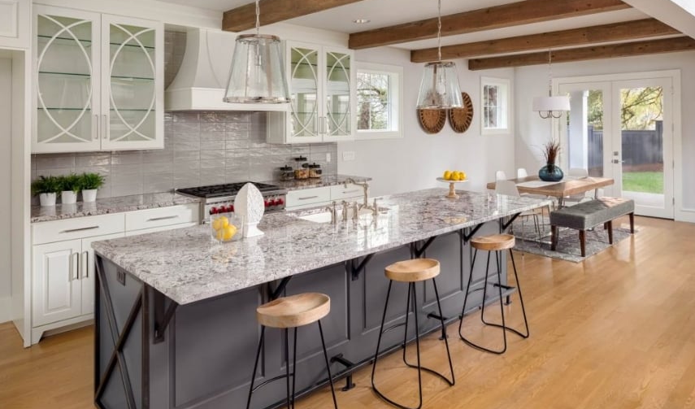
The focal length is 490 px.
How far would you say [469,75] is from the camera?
7.91 meters

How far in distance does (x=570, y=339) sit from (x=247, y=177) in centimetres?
331

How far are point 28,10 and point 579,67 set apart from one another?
781 centimetres

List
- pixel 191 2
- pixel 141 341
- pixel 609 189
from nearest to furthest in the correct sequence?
pixel 141 341, pixel 191 2, pixel 609 189

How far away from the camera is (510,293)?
395 centimetres

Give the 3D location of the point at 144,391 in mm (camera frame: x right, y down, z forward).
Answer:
(-859, 790, 2091)

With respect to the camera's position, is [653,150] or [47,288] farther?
[653,150]

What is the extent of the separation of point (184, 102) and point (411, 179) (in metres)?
3.74

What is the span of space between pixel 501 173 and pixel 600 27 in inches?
87.5

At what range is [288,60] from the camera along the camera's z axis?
192 inches

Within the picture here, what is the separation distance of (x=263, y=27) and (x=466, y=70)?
167 inches

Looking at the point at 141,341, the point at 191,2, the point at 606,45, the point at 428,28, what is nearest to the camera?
the point at 141,341

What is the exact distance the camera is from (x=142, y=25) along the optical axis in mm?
3973

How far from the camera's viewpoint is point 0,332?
357 cm

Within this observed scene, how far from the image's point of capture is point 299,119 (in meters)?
5.10

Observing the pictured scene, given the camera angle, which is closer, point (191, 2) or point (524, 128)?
point (191, 2)

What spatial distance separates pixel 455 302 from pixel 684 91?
594 cm

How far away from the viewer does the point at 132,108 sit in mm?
3989

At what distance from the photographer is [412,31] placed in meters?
4.97

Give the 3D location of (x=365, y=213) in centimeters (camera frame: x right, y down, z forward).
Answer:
(12, 6, 335)

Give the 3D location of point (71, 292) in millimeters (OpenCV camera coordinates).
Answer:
(-1964, 626, 3525)

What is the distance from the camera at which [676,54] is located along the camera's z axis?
7215mm

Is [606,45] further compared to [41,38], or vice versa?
[606,45]
